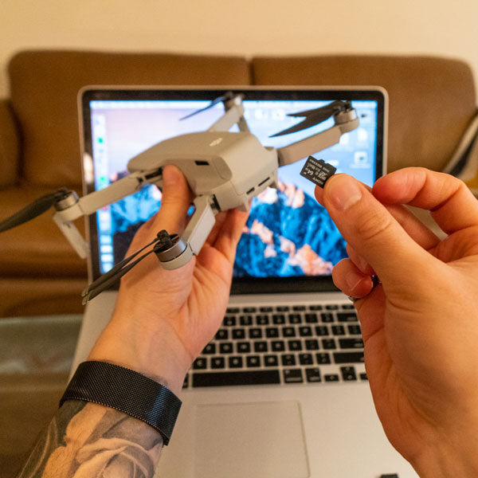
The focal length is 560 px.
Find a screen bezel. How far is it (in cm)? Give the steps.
Pixel: (212, 95)
Edge pixels: (83, 150), (384, 165)
Size in the image = sqrt((384 - 83)^2 + (165 - 150)^2) = 301 px
Physical size ≈ 33.5 cm
Depth = focal length * physical size / size in the image = 560 * 33.5 / 301 = 62.3 cm
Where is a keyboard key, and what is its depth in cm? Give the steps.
Pixel: (236, 378)
Edge pixels: (193, 380), (279, 376)
Size in the image = sqrt((279 - 193)^2 + (380 - 376)^2) = 86 px
Physical size ≈ 8.7 cm
Depth = focal length * physical size / size in the image = 560 * 8.7 / 86 = 56.7 cm
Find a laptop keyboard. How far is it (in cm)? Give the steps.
Pixel: (282, 346)
Edge pixels: (194, 361), (360, 337)
Size in the image = sqrt((360 - 194)^2 + (361 - 337)^2) = 168 px
Physical size ≈ 17.7 cm
Depth = focal length * physical size / size in the image = 560 * 17.7 / 168 = 59.0 cm
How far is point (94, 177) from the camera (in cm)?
63.6
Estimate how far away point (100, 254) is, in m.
0.650
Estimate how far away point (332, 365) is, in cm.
57.7
